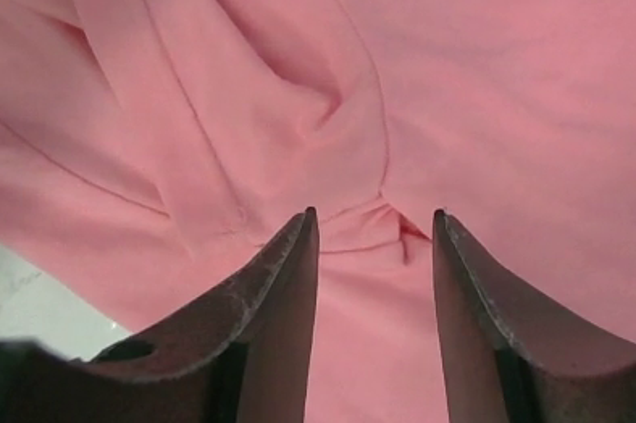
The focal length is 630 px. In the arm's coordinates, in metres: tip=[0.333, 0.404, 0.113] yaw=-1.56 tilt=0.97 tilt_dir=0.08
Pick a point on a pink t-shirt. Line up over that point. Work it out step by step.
Pink t-shirt: at (267, 4)
Where the gripper would land: (398, 222)
Error right in the picture ≈ -0.050 m
Error up in the picture ≈ 0.084 m
Picture right, in the arm's axes = (cos(yaw), sin(yaw)) = (cos(-1.56), sin(-1.56)) = (0.011, -1.000)
Picture up, in the arm's axes = (-sin(yaw), cos(yaw)) = (1.000, 0.011)
Move = error right × picture right + error up × picture up = -0.050 × (0.011, -1.000) + 0.084 × (1.000, 0.011) = (0.083, 0.051) m
Goal = tip + move = (0.333, 0.404) + (0.083, 0.051) = (0.416, 0.455) m
Distance to move = √(0.083² + 0.051²) = 0.097 m
Lined up before moving (within 0.02 m)? 0.097 ≥ 0.02, so no
